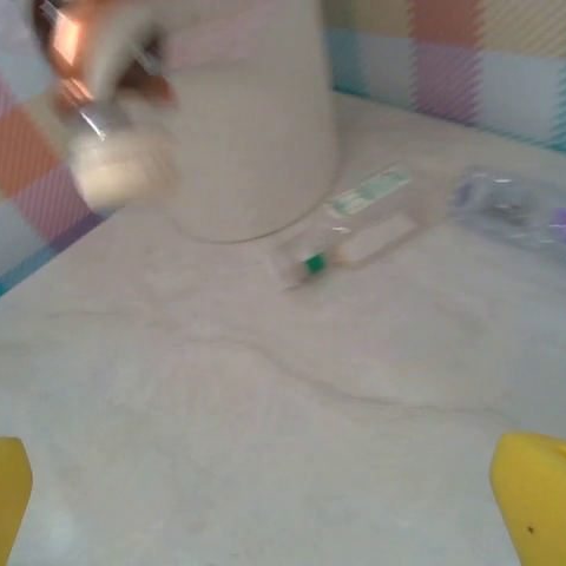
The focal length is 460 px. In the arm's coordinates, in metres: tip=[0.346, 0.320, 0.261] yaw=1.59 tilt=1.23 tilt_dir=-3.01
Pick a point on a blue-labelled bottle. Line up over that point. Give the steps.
Blue-labelled bottle: at (552, 217)
Spot straight below the gripper: below the picture
Gap right in the picture: about 0.179 m
Gap up in the picture: about 0.238 m
Picture right, in the arm's axes = (cos(yaw), sin(yaw)) = (cos(1.59), sin(1.59)) = (-0.019, 1.000)
Picture up, in the arm's axes = (-sin(yaw), cos(yaw)) = (-1.000, -0.019)
Move = gap right * picture right + gap up * picture up = 0.179 * (-0.019, 1.000) + 0.238 * (-1.000, -0.019) = (-0.241, 0.174) m
Target = tip + move = (0.346, 0.320) + (-0.241, 0.174) = (0.105, 0.494) m
Distance to move = sqrt((-0.241)^2 + 0.174^2) = 0.297 m
Lined up already (within 0.02 m)? 0.297 >= 0.02, so no
